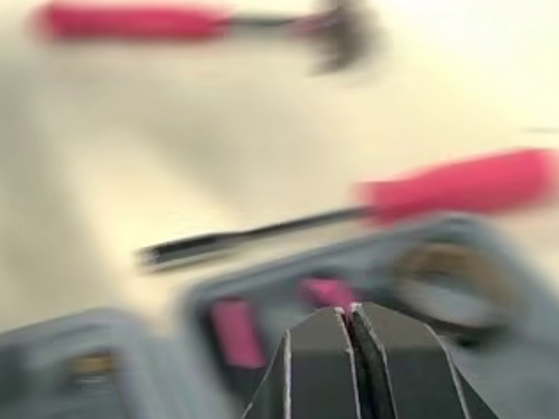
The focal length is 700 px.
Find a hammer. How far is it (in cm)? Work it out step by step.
Location: (338, 25)
Edges: (55, 40), (365, 27)
Size in the image = √((365 - 55)² + (40 - 27)²) = 310 px
Real size ≈ 17.6 cm
Depth = focal length × real size / size in the image = 700 × 17.6 / 310 = 39.7 cm
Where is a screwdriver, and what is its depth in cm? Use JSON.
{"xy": [499, 181], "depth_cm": 27.8}
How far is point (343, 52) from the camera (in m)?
0.387
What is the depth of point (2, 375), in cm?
20.0
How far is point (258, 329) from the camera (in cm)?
21.6
